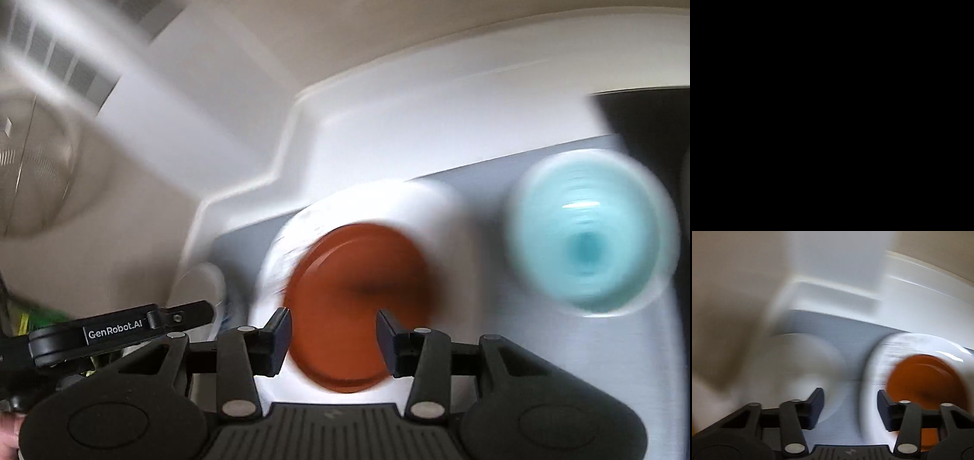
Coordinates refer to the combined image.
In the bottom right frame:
Can you estimate how far point (870, 276) is from the grey mat at (854, 336)? Tell me briefly. About 4 inches, straight-line.
the depth at the grey mat at (854, 336)? Tell me briefly. Approximately 12 inches.
Which has the larger distance to the camera, point (870, 276) or point (941, 287)? Tell me briefly. Probably point (941, 287).
Need depth of point (792, 289) from the camera. Tell me briefly. 12 inches or so.
i need the depth for point (873, 348)
Tell me briefly. Looks like 12 inches.
